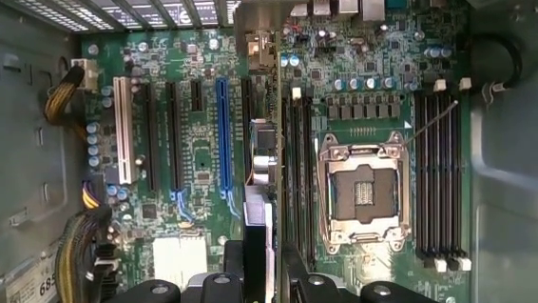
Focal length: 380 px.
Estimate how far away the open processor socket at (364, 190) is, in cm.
32.2
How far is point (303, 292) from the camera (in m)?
0.108
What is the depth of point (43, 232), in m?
0.254
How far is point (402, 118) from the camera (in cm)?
31.1
